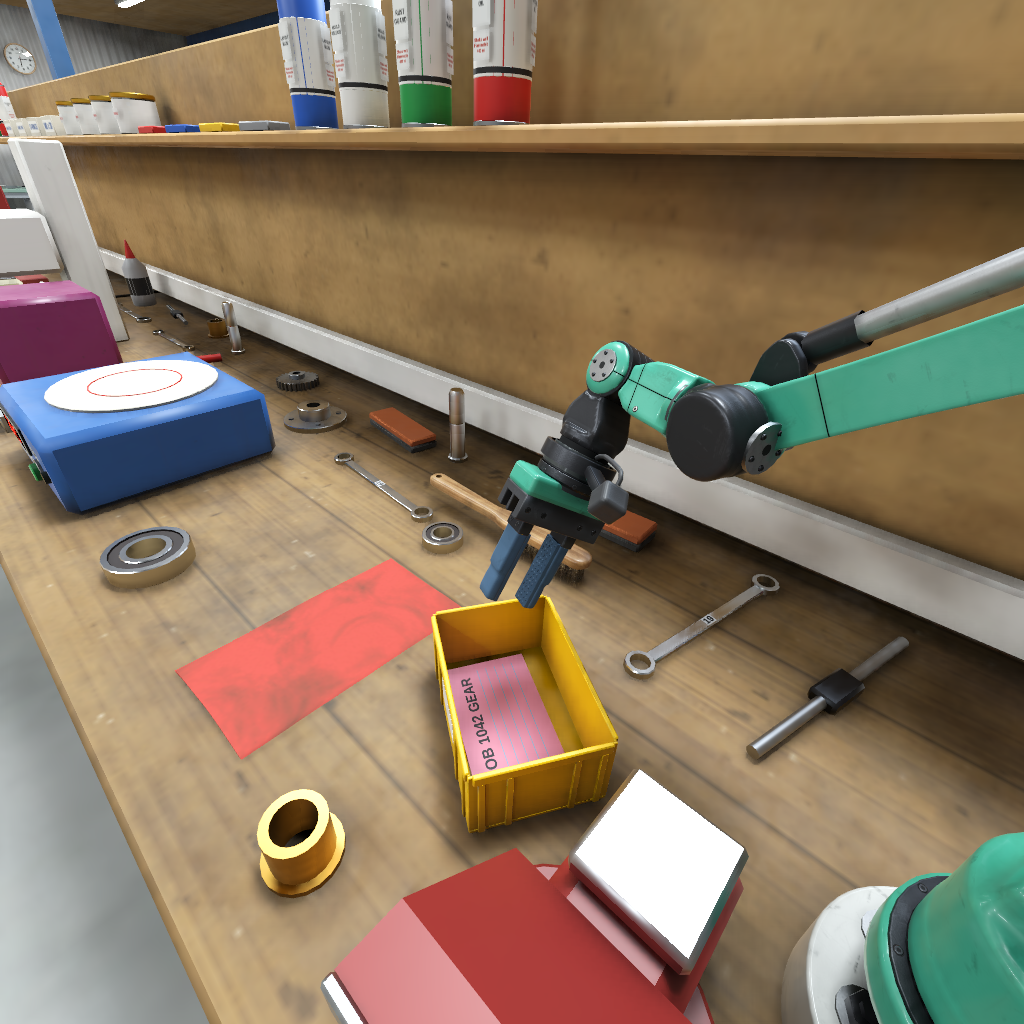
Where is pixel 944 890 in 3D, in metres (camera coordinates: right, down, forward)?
(0.193, 0.169, 0.237)

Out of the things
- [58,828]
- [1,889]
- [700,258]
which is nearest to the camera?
[700,258]

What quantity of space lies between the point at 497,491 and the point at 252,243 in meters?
0.982

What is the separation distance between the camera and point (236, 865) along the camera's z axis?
14.08 inches

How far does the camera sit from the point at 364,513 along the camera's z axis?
2.372ft

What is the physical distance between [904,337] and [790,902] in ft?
1.583

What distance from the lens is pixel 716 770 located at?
1.400ft

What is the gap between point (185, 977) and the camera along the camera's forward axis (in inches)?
39.39

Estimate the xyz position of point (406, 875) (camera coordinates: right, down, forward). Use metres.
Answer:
(-0.071, 0.244, 0.356)

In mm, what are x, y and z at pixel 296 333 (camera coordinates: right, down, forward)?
(-498, -413, 1227)

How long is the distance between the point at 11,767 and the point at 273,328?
1.279 metres

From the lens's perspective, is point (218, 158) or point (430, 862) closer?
point (430, 862)

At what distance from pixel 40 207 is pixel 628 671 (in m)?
1.532

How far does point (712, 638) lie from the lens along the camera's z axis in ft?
1.801

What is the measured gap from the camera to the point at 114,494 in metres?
0.704

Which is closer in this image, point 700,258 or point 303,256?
point 700,258

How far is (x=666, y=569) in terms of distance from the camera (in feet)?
2.108

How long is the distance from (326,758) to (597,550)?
38.5cm

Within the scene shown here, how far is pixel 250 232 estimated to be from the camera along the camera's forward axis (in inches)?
49.36

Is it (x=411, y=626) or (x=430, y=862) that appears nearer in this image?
(x=430, y=862)

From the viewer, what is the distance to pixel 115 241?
1954 millimetres

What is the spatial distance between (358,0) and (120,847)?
1631 millimetres

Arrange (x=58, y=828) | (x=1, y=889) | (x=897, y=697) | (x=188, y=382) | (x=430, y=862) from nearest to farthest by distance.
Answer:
(x=430, y=862)
(x=897, y=697)
(x=188, y=382)
(x=1, y=889)
(x=58, y=828)
